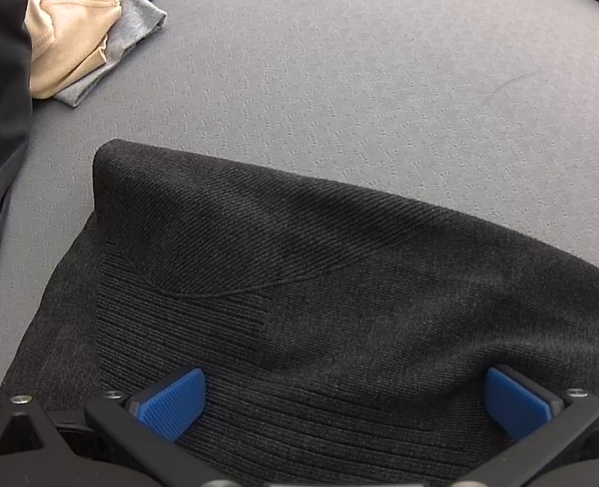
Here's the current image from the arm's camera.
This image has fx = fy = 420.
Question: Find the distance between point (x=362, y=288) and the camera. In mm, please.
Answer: 158 mm

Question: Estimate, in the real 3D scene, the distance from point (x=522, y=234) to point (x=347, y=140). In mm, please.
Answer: 92 mm

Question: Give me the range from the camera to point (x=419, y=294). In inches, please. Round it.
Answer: 6 in

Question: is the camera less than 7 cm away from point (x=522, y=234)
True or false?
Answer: False

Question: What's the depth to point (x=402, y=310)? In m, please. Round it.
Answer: 0.15 m

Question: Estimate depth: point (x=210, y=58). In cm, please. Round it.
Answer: 24 cm

